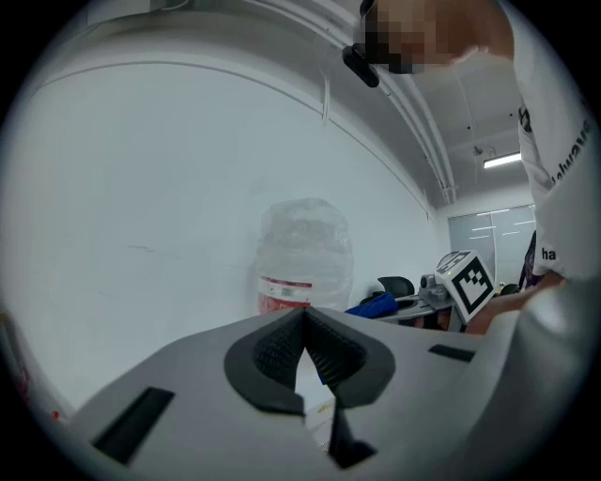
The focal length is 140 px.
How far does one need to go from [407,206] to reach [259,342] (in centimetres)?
182.7

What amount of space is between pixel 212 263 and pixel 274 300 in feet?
0.774

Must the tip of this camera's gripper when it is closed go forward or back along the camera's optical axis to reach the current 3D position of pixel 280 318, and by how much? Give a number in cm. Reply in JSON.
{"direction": "back", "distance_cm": 2.4}

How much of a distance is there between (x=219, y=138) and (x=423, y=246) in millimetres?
2438

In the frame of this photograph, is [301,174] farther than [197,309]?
Yes

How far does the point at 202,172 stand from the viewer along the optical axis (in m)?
0.384

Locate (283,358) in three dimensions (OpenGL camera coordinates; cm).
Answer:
(-1.2, -7.9, -7.6)

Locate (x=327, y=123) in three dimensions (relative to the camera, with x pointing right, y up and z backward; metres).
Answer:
(0.167, 0.732, -0.750)

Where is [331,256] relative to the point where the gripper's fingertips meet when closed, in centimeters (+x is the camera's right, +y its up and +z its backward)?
(5.7, 1.5, -19.0)

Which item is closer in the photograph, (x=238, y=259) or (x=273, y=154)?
(x=238, y=259)

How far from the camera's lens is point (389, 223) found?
1.025 meters

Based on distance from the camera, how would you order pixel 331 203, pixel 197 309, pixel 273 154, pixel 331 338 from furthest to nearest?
pixel 331 203
pixel 273 154
pixel 197 309
pixel 331 338

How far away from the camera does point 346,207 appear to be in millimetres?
741

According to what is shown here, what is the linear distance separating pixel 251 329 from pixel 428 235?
2962 mm

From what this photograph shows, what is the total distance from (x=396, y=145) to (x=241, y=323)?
2430 millimetres

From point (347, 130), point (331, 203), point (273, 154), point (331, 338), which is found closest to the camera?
point (331, 338)

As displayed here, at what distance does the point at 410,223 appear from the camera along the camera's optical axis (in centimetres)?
137.5

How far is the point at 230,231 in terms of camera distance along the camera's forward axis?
1.376ft

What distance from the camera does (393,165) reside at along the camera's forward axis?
1.292 m

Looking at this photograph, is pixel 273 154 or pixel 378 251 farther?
pixel 378 251

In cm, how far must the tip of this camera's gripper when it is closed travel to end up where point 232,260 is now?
37.5

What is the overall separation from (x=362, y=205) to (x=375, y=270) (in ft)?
1.390

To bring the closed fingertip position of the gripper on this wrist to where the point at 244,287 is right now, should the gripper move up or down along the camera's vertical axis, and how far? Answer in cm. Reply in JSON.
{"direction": "down", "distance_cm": 10.2}

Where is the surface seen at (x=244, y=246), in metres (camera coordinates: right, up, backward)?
(-0.182, -0.027, -0.438)

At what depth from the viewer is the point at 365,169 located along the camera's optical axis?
3.004 feet

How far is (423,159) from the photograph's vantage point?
1769 mm

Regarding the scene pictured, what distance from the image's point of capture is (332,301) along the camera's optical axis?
294 millimetres
